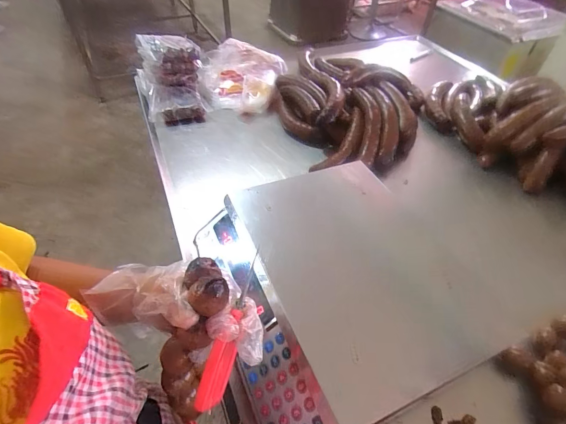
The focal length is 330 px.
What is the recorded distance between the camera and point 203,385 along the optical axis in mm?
258

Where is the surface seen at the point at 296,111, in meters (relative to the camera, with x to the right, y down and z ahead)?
(0.034, -0.263, 0.855)

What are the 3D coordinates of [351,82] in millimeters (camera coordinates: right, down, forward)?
(181, -343, 866)

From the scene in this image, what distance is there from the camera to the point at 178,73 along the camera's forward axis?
92.0 cm

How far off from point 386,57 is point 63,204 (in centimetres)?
176.0

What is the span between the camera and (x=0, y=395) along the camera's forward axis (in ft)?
0.584

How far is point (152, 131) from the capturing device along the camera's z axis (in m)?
0.836

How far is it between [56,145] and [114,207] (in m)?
0.680

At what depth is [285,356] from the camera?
377 millimetres

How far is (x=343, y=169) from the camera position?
58.2 centimetres

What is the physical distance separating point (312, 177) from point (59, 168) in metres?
2.011

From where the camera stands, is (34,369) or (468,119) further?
(468,119)

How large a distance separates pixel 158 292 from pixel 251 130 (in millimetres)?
621

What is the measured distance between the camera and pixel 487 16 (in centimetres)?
195.6

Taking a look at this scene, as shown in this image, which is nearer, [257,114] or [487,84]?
[257,114]

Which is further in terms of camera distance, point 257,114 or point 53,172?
point 53,172

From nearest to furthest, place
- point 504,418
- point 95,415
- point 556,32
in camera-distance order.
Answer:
point 95,415 < point 504,418 < point 556,32

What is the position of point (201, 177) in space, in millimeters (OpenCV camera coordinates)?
(-183, -78, 734)

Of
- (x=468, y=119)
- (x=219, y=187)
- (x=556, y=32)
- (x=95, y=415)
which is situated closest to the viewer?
(x=95, y=415)

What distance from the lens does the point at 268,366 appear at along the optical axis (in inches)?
15.06

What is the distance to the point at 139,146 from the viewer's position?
7.294 feet

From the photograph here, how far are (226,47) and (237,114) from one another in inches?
10.69

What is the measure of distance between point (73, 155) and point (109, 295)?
6.811ft
